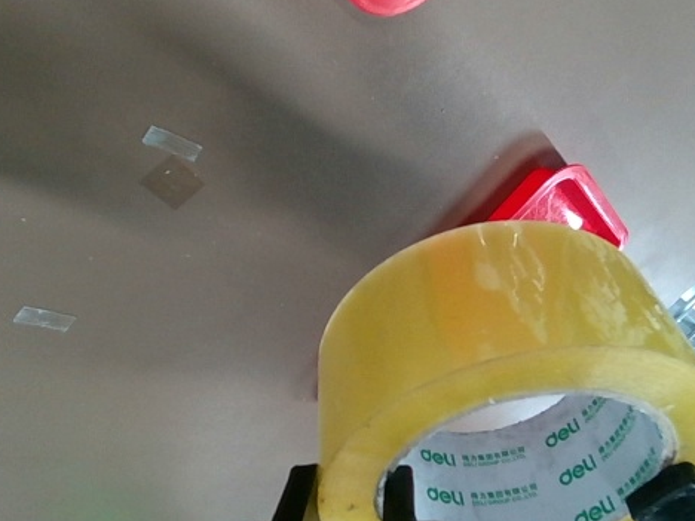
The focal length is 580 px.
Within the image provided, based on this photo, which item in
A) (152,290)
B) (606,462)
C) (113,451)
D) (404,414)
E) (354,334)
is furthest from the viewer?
(113,451)

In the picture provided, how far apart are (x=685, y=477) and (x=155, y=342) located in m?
0.335

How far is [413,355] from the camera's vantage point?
12.9 cm

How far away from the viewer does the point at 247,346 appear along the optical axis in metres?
0.457

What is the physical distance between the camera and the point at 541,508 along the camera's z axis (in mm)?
185

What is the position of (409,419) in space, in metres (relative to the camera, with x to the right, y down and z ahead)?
(0.014, 0.036, 0.129)

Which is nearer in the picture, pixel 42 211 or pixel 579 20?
pixel 42 211

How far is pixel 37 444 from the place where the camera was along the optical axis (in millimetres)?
409

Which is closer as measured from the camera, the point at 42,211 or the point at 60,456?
the point at 42,211

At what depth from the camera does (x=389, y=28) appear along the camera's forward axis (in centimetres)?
32.6

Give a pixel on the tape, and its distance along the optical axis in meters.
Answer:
(502,319), 0.125 meters

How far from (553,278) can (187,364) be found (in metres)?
0.352

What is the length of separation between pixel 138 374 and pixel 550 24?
0.375 meters

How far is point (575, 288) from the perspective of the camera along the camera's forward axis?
0.131 m

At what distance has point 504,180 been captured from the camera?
48.5 centimetres

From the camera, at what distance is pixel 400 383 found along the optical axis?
12.7cm

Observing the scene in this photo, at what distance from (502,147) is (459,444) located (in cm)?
30.5

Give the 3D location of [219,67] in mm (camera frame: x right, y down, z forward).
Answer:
(-63, -95, 290)
